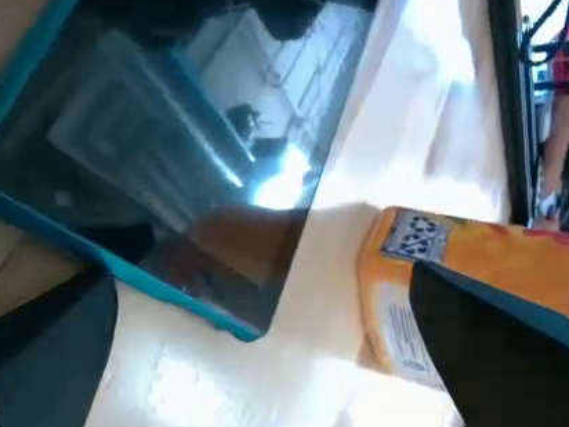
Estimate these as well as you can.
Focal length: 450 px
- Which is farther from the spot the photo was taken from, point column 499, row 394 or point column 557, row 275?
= point column 557, row 275
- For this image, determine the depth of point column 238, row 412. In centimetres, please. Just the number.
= 15.6
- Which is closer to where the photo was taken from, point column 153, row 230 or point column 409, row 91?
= point column 153, row 230
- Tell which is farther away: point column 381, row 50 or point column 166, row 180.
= point column 381, row 50
